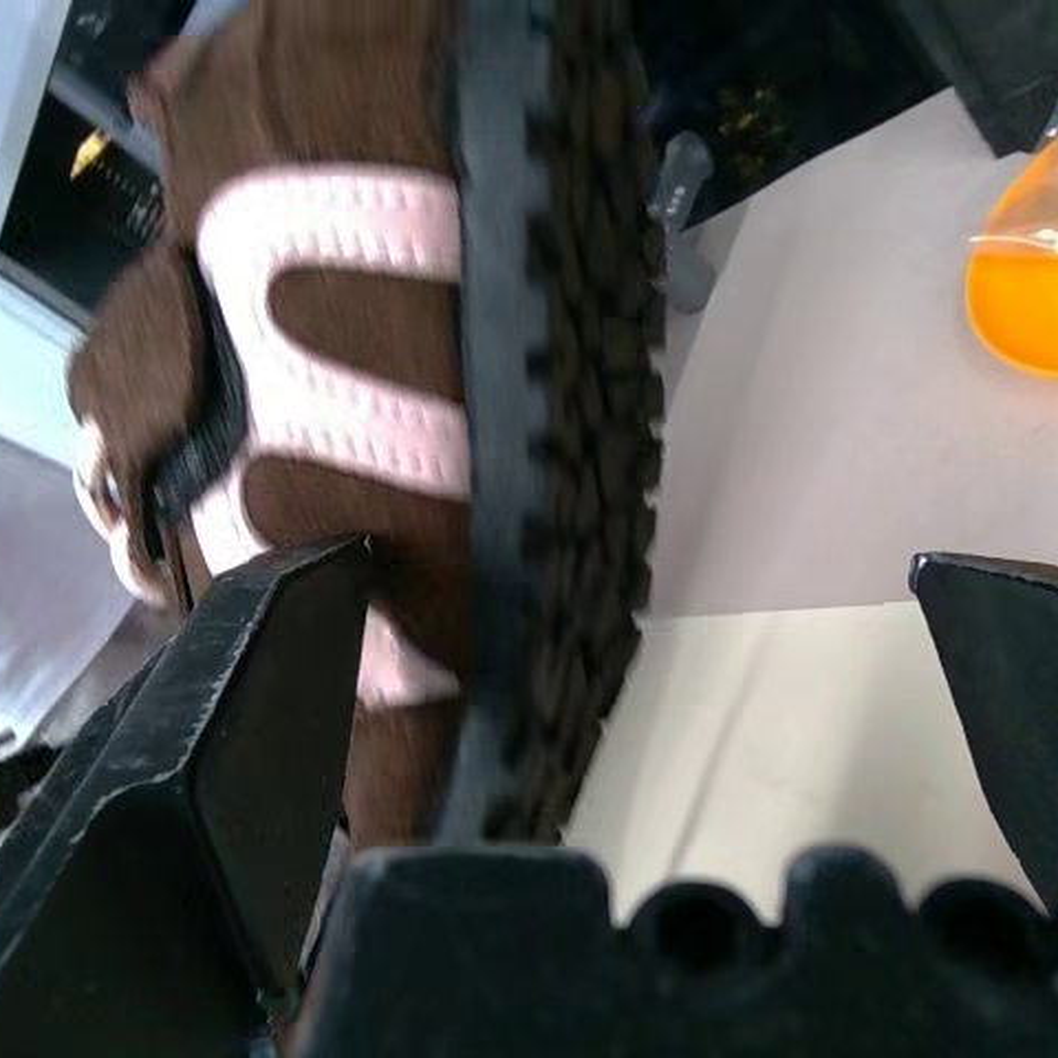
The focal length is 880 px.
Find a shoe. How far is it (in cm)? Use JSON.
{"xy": [384, 331], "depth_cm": 10.5}
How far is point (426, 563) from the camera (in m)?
0.11
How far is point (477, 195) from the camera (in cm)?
10.0
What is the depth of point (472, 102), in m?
0.10
